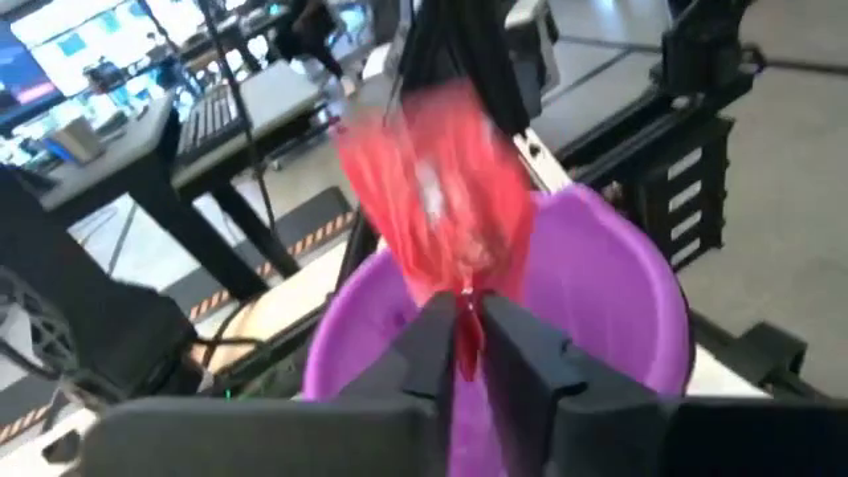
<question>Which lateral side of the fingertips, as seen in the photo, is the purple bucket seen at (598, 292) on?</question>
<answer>right</answer>
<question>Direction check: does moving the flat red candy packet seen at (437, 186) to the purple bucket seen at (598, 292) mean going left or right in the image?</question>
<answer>right</answer>
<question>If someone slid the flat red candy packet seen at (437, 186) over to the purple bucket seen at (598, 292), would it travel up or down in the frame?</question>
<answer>down</answer>
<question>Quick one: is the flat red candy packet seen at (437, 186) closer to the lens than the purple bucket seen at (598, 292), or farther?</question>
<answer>closer</answer>
